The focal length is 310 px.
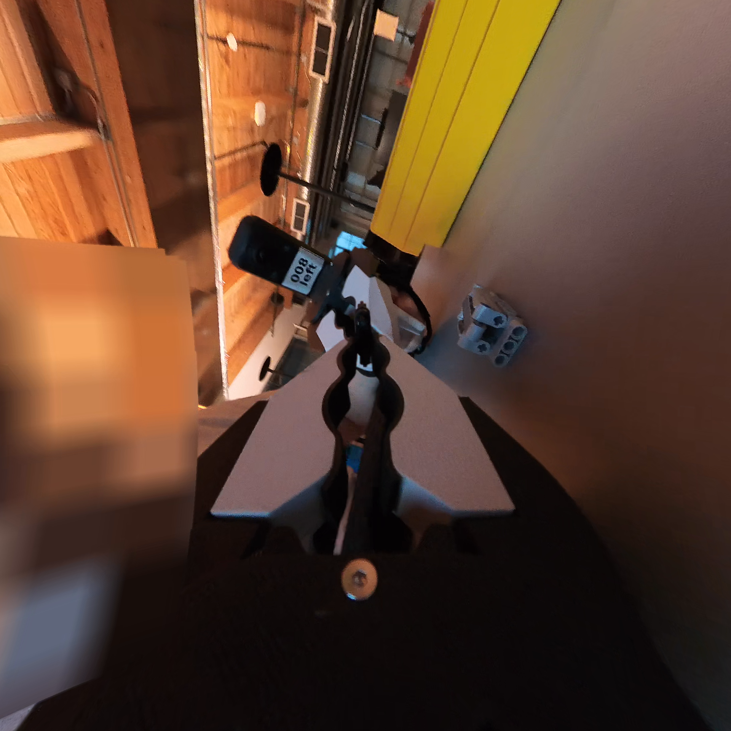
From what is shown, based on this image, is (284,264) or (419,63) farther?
(419,63)

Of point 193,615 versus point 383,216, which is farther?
point 383,216

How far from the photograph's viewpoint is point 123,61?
225.4 centimetres

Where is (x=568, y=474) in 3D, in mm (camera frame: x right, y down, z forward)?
(62, 33, 94)

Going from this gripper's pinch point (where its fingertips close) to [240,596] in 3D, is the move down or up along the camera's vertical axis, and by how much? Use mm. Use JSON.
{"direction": "down", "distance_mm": 49}

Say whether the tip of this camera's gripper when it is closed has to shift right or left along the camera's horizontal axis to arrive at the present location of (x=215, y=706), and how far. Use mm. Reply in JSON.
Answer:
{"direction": "left", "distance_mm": 17}

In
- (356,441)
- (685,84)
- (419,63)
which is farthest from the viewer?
(356,441)

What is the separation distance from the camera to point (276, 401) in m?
0.09

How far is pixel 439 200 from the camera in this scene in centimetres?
38.0

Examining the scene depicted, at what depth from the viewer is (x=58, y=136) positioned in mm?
2130

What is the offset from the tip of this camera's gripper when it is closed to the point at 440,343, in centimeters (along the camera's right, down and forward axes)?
(6.9, -0.6, 12.4)

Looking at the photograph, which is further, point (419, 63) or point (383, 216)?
point (383, 216)

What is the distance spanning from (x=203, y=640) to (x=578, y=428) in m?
0.10

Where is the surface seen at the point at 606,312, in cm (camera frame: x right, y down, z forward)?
(7.9, -1.7, 10.0)

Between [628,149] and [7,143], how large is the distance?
315.6 cm

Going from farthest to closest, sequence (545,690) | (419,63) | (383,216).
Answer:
(383,216), (419,63), (545,690)

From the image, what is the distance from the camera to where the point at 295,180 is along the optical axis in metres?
2.57

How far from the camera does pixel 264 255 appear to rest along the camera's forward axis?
259 mm

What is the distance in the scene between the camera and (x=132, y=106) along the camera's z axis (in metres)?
2.42

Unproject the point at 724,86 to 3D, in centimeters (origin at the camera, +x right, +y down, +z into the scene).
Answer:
(10.1, -7.8, 8.6)

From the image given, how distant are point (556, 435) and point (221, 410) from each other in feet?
1.49

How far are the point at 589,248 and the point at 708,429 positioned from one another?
3.27 inches

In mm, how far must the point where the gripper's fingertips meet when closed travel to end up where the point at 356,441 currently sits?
356

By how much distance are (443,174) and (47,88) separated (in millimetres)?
3498

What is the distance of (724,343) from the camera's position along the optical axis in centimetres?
6.5

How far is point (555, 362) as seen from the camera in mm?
117

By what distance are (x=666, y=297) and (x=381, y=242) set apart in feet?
11.56
